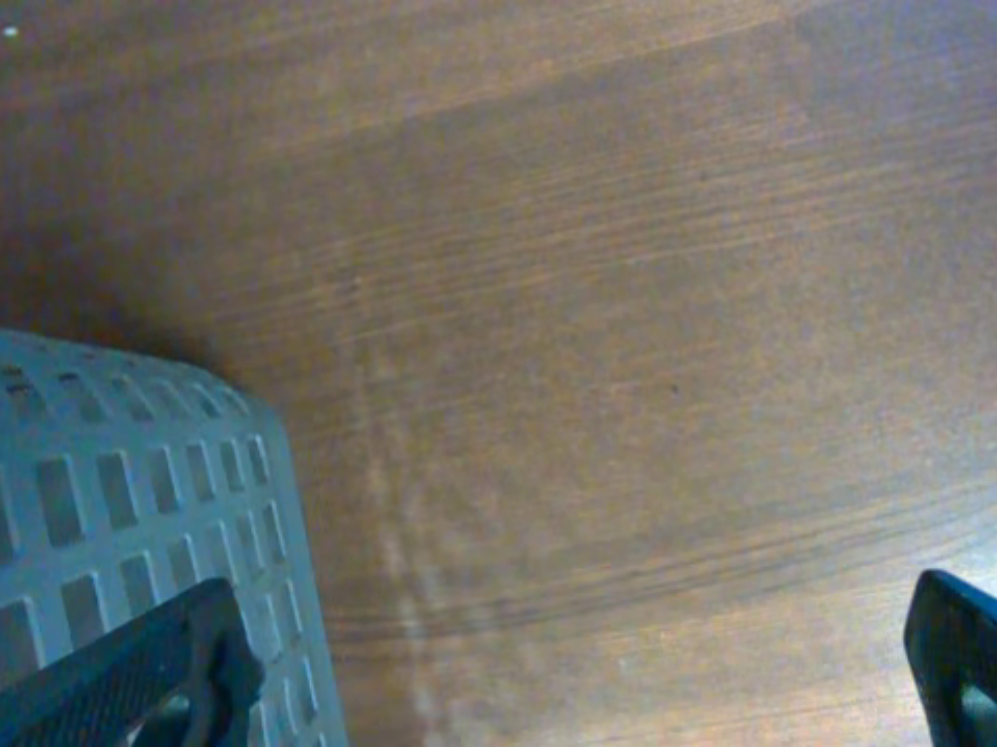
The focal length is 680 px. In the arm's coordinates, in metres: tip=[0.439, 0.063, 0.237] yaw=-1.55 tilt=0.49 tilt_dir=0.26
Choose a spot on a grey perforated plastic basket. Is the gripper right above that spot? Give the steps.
Grey perforated plastic basket: pixel (104, 480)
Where the gripper would land: (640, 453)
Offset right in the picture ≈ -0.165 m
Offset up in the picture ≈ 0.001 m
Picture right, in the arm's axes = (cos(yaw), sin(yaw)) = (cos(-1.55), sin(-1.55)) = (0.021, -1.000)
Picture up, in the arm's axes = (-sin(yaw), cos(yaw)) = (1.000, 0.021)
Move = offset right * picture right + offset up * picture up = -0.165 * (0.021, -1.000) + 0.001 * (1.000, 0.021) = (-0.002, 0.165) m
Target = tip + move = (0.439, 0.063) + (-0.002, 0.165) = (0.437, 0.228) m
Length of the move = sqrt((-0.002)^2 + 0.165^2) = 0.165 m
Lined up (within 0.02 m)? 0.165 >= 0.02, so no
